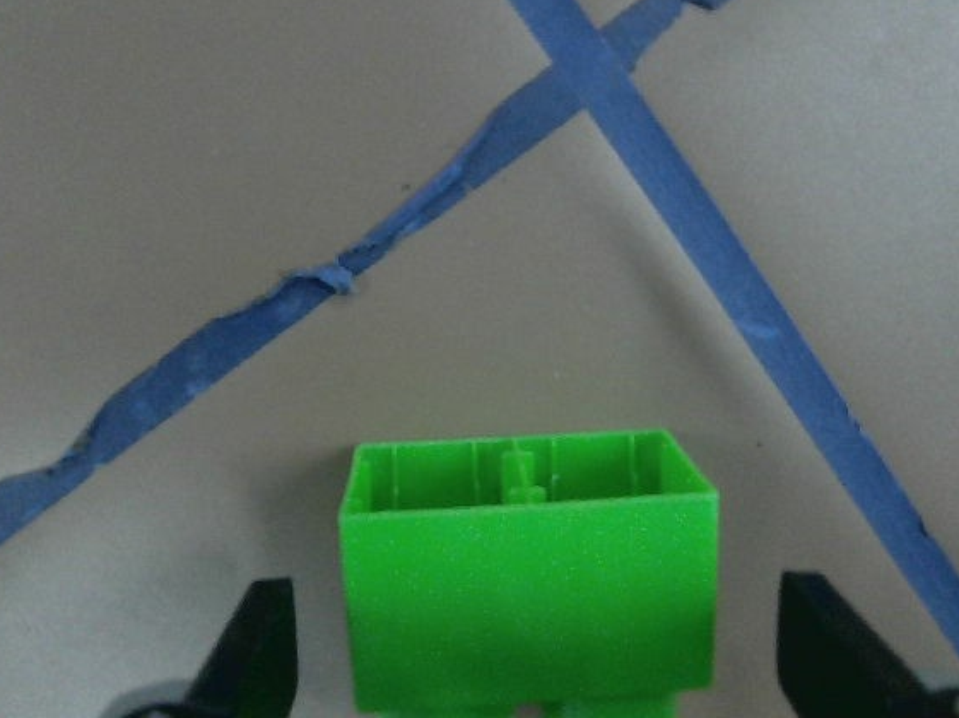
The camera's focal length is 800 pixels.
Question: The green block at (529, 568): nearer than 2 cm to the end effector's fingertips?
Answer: nope

